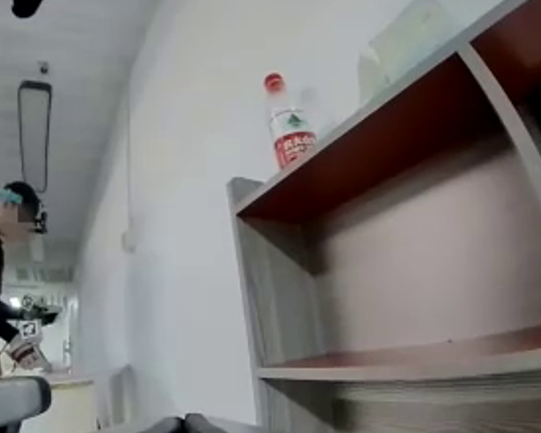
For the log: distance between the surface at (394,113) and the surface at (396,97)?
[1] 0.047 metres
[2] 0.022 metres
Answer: 2
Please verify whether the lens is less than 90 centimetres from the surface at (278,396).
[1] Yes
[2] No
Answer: 1
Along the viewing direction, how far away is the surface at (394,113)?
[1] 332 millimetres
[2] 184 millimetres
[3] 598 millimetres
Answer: 1
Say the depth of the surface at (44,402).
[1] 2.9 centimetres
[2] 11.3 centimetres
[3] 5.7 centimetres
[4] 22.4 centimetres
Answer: 2
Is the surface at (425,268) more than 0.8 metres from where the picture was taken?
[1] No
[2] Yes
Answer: 1
